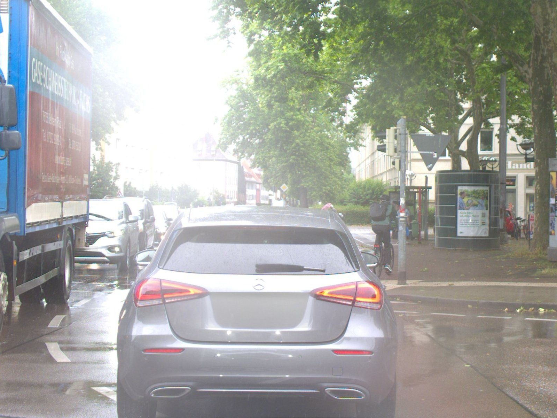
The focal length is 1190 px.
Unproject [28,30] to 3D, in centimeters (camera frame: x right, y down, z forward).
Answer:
(-276, -195, 1319)

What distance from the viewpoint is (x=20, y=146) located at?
11167mm

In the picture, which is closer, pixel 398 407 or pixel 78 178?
pixel 398 407

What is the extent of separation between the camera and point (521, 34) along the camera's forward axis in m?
39.7

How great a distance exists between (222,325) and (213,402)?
0.46m

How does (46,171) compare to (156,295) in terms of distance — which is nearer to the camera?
(156,295)

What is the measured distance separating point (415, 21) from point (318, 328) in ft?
115

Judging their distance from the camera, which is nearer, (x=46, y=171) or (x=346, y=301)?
(x=346, y=301)

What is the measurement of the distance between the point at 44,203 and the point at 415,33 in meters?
29.9

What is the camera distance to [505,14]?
33.4 m

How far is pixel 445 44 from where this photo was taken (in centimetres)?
4334

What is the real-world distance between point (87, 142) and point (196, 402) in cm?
1114

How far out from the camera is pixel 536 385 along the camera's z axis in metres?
9.96

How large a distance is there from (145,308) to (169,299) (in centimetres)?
15

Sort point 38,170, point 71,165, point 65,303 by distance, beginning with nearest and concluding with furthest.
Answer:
point 65,303 → point 38,170 → point 71,165

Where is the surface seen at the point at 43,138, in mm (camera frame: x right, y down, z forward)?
(-2658, -791, 13549)

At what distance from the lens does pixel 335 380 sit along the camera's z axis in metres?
6.86

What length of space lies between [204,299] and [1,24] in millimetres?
6802

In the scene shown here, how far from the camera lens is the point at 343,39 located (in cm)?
5194

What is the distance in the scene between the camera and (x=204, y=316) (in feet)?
22.8

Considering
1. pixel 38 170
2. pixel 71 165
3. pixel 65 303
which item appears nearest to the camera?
pixel 65 303

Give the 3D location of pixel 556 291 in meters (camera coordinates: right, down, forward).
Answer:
(5.04, 1.48, 21.54)

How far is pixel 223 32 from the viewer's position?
3840cm
